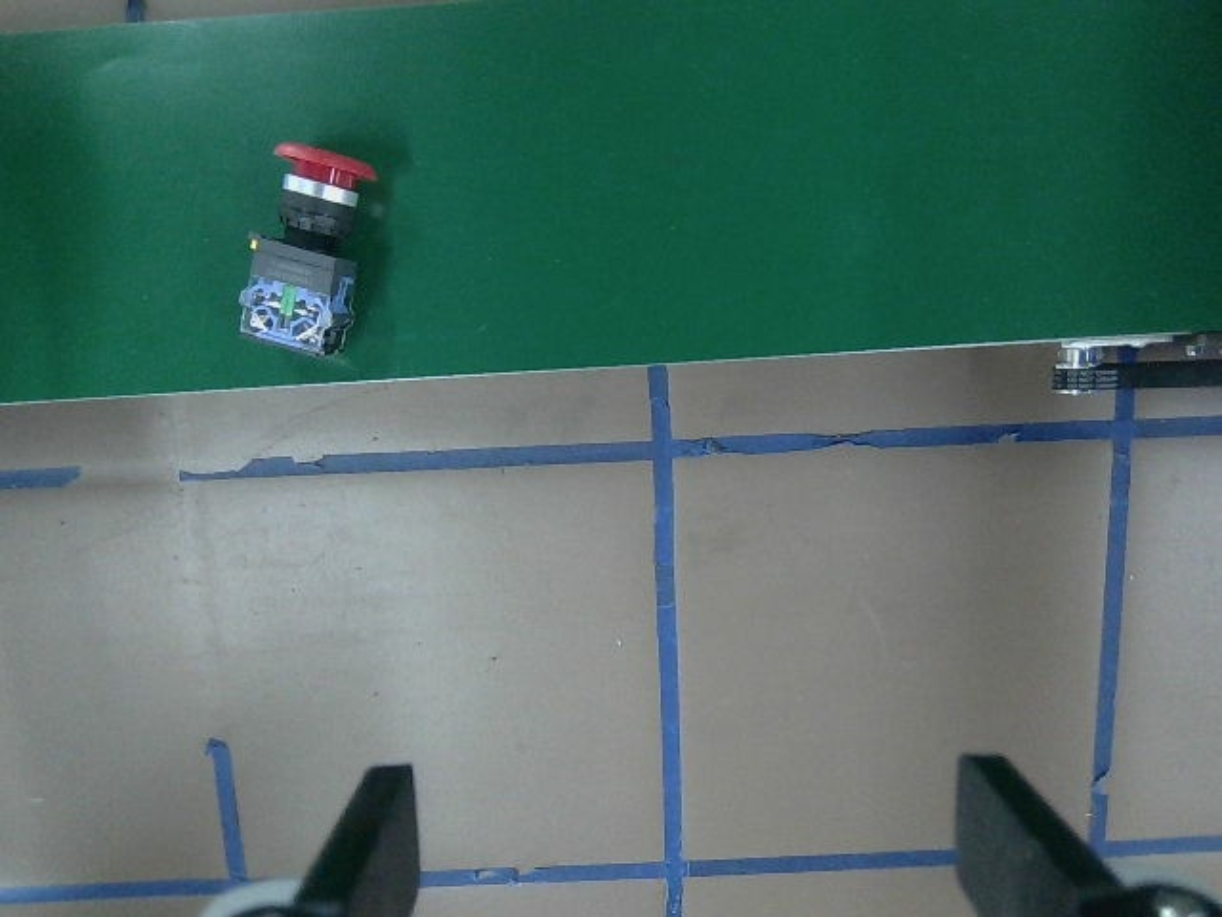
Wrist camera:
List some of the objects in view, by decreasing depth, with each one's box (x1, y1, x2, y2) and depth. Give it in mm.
1. green conveyor belt: [0, 0, 1222, 401]; 367 mm
2. red emergency stop button: [275, 141, 378, 191]; 356 mm

